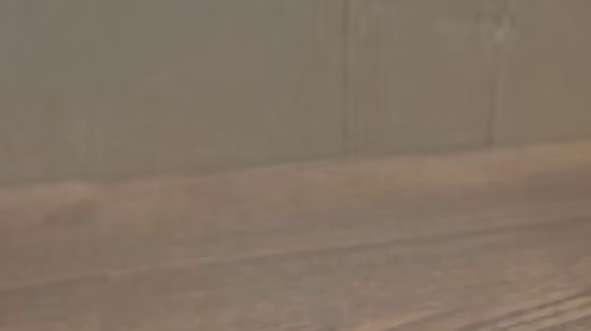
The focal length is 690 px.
The estimated depth of the surface at 302,20 from the camera is sixty centimetres.
The surface at 351,209 is at a depth of fifty-five centimetres.
The depth at the surface at 328,285 is forty-five centimetres.
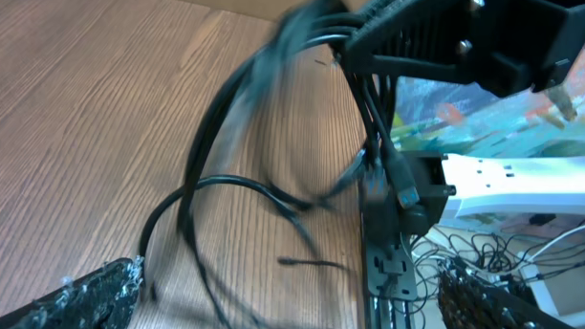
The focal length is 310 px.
The estimated depth of the surface at 6,184 from the camera is forty-two centimetres.
The surface at 75,149 is at a depth of forty-seven centimetres.
The depth at the surface at 335,31 is fifteen centimetres.
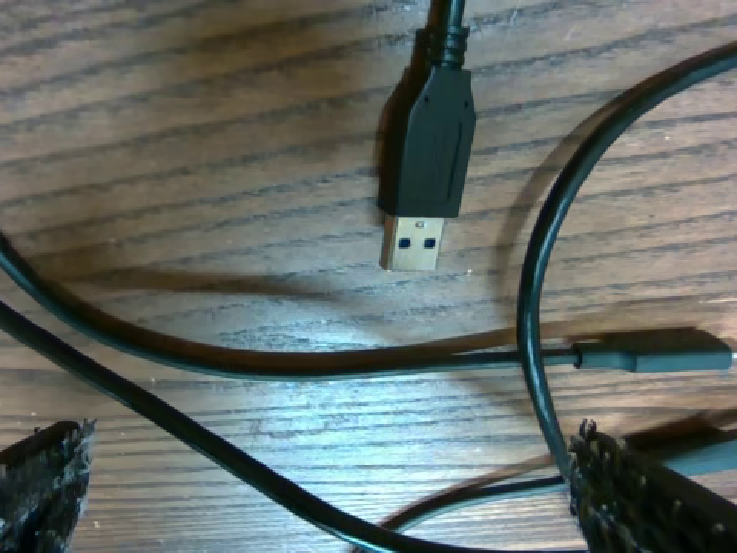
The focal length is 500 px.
The estimated depth of the surface at 260,114 from the camera is ten centimetres.
The surface at 83,527 is at a depth of fifteen centimetres.
The depth at the surface at 25,501 is seven centimetres.
